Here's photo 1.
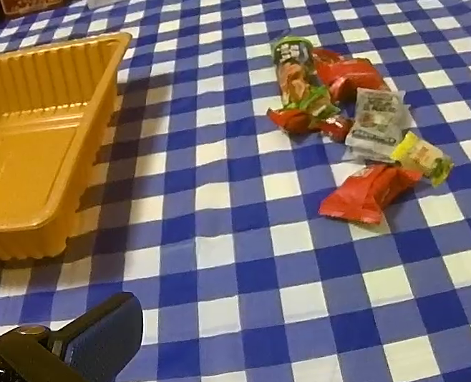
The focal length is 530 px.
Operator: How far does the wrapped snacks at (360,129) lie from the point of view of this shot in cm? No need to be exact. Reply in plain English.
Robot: Along the camera's viewing axis, the wrapped snacks at (360,129) are 41 cm out.
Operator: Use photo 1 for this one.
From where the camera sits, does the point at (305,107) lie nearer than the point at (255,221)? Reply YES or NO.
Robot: NO
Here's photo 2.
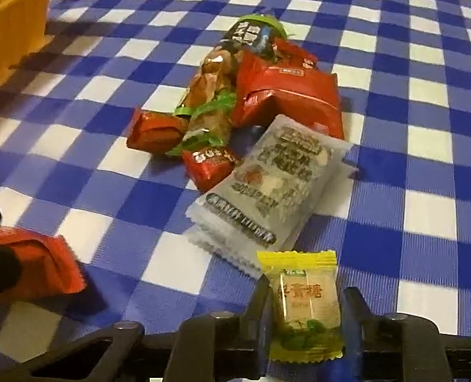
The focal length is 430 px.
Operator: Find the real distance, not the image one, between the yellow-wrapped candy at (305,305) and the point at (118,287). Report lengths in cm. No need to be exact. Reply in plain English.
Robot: Between the yellow-wrapped candy at (305,305) and the point at (118,287), the distance is 9 cm.
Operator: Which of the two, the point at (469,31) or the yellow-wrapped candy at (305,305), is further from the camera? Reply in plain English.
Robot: Depth comparison of the point at (469,31) and the yellow-wrapped candy at (305,305): the farther is the point at (469,31).
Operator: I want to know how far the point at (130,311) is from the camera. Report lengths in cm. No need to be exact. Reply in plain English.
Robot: The scene depth at the point at (130,311) is 17 cm.
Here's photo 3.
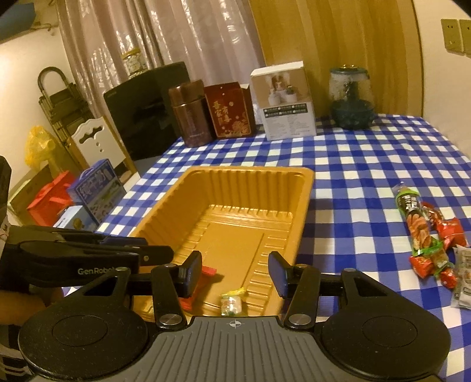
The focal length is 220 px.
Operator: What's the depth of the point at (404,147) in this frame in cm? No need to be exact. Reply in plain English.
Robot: The range from the camera to the point at (404,147) is 38 cm.
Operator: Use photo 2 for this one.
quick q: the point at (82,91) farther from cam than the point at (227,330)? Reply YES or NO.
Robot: YES
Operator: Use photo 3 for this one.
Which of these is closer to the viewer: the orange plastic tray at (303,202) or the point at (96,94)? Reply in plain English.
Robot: From the camera's viewpoint, the closer of the orange plastic tray at (303,202) and the point at (96,94) is the orange plastic tray at (303,202).
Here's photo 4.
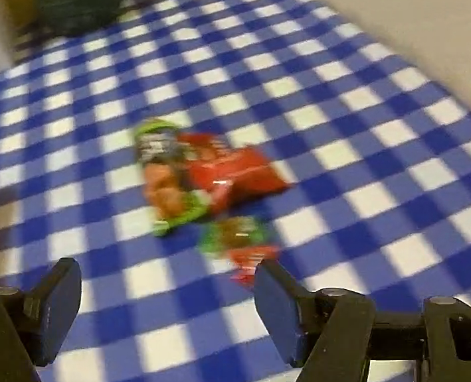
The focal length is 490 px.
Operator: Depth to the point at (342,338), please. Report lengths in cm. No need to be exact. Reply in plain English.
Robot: The point at (342,338) lies at roughly 8 cm from the camera.
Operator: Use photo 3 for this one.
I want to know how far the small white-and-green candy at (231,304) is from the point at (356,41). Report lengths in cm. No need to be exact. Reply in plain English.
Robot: From the small white-and-green candy at (231,304) to the point at (356,41) it is 69 cm.
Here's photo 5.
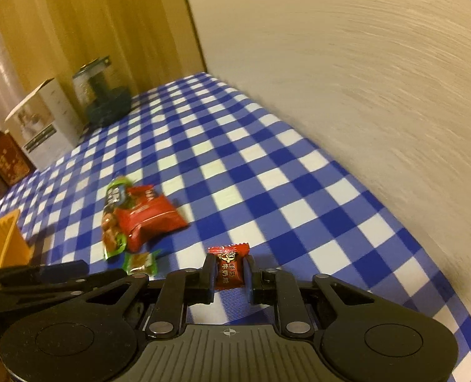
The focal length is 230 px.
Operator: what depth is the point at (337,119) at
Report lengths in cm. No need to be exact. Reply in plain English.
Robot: Along the camera's viewing axis, the point at (337,119) is 22 cm out.
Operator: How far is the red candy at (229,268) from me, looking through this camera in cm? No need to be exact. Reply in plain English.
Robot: Looking through the camera, the red candy at (229,268) is about 13 cm away.
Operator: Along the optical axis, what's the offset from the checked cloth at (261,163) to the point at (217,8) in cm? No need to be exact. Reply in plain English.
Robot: Subtracting the depth of the checked cloth at (261,163) from that of the point at (217,8) gives 7 cm.
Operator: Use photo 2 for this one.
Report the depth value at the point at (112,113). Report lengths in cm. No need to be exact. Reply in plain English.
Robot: The depth of the point at (112,113) is 27 cm.
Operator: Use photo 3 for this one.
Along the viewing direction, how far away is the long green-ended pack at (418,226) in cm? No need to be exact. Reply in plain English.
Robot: Looking through the camera, the long green-ended pack at (418,226) is about 21 cm away.
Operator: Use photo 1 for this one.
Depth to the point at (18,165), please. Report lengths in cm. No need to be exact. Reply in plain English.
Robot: The picture puts the point at (18,165) at a depth of 50 cm.
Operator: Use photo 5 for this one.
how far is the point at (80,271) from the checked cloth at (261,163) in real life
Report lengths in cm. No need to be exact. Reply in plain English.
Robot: In the real scene, the checked cloth at (261,163) and the point at (80,271) are separated by 23 cm, point to point.
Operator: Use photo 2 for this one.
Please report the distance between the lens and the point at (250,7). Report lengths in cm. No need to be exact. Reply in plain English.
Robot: In camera coordinates, the point at (250,7) has a depth of 36 cm.
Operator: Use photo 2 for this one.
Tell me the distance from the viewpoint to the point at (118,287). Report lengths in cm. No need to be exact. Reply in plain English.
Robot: Measured from the camera, the point at (118,287) is 18 cm away.
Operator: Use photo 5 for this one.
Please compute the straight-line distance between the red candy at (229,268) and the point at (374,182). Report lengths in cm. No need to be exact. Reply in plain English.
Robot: The actual distance between the red candy at (229,268) and the point at (374,182) is close to 17 cm.
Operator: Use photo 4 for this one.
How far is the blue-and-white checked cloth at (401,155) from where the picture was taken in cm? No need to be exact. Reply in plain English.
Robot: The distance between the lens and the blue-and-white checked cloth at (401,155) is 37 cm.
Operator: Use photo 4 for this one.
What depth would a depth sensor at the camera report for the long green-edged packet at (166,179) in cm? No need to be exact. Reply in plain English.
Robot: Seen from the camera, the long green-edged packet at (166,179) lies at a depth of 36 cm.
